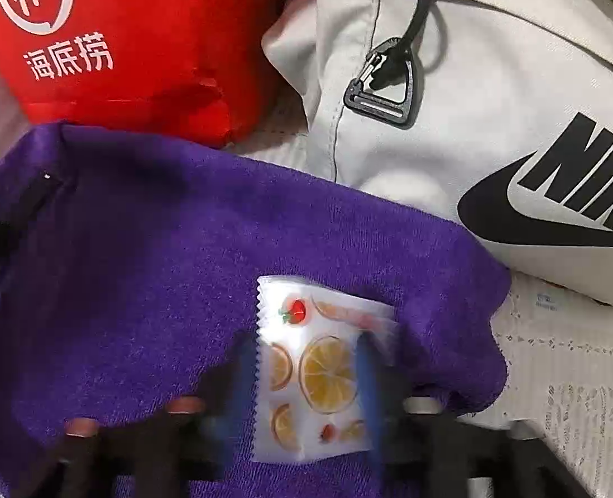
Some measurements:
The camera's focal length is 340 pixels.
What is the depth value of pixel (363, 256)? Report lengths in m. The camera is 0.165 m from pixel (363, 256).
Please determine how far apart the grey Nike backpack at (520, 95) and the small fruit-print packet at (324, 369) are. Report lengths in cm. Best guess: 14.1 cm.
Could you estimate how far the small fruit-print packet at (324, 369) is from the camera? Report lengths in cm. About 14.0 cm.
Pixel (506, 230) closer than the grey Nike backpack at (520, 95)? No
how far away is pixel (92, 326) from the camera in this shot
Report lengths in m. That's 0.158 m.
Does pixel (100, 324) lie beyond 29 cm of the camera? No
